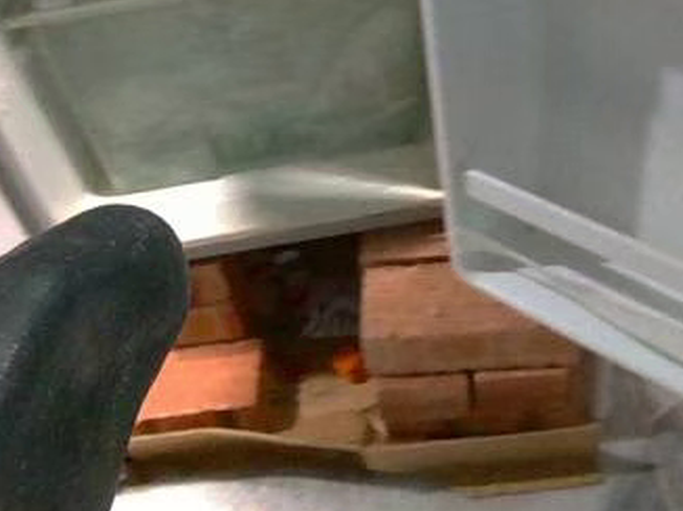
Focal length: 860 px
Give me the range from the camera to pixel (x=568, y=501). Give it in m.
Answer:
Approximately 0.857 metres.
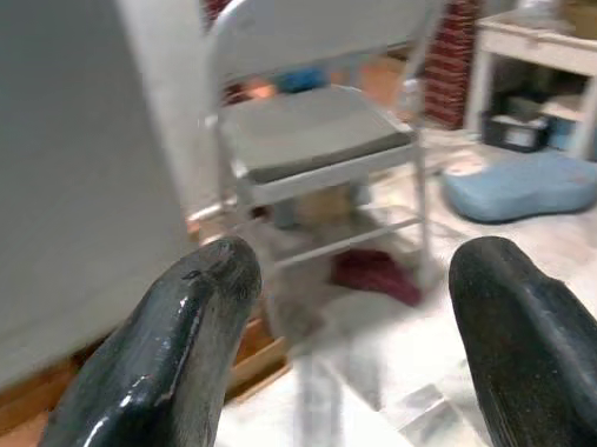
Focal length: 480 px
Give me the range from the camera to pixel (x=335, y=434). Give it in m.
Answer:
Approximately 0.870 metres.
